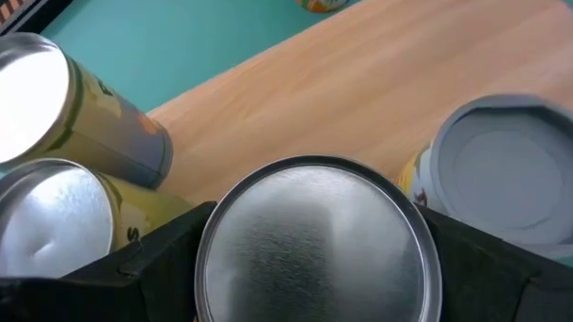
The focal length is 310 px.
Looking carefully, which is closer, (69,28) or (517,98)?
(517,98)

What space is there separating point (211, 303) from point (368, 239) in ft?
0.155

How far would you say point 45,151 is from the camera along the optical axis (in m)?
0.137

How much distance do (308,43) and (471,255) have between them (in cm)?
20.4

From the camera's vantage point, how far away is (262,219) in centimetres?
8.9

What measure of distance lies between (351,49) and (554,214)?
0.544 ft

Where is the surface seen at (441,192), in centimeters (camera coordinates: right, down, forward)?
(6.0, 1.2, 11.8)

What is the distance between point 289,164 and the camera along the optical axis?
9.3cm

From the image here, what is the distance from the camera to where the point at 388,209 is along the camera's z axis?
0.298 ft

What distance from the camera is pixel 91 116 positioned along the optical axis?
5.97 inches

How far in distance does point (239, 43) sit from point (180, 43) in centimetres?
6.2

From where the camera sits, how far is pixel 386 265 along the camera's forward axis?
0.086m

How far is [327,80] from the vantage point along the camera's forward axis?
228mm

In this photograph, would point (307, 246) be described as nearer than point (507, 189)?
Yes

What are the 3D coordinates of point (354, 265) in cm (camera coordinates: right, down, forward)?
(1.9, 3.0, 8.7)

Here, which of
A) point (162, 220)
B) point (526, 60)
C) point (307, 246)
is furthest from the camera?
point (526, 60)

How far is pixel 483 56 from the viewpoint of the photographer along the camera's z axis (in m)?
0.218
